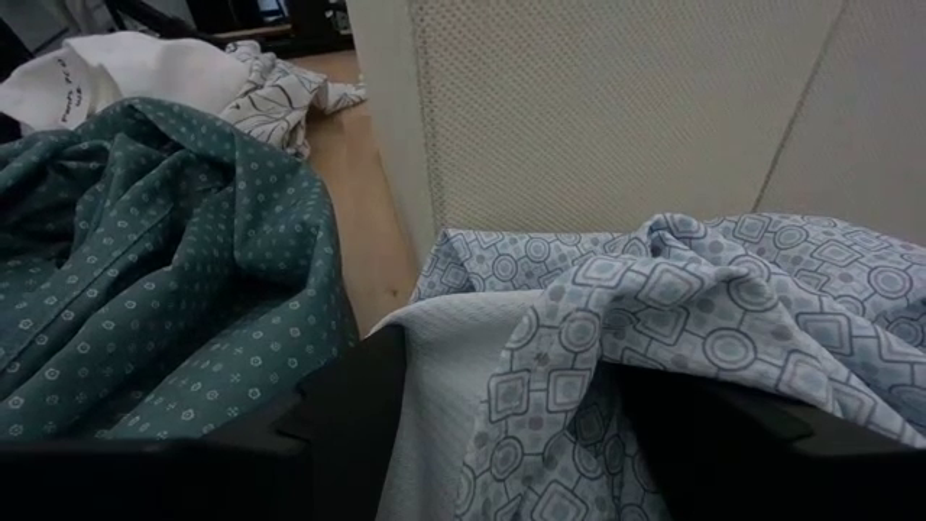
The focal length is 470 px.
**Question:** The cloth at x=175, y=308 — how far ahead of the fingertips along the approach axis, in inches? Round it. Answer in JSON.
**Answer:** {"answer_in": 3}

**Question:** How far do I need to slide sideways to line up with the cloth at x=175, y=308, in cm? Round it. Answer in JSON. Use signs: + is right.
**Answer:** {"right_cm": -13}

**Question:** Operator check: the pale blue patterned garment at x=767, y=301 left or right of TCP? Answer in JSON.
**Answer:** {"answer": "right"}

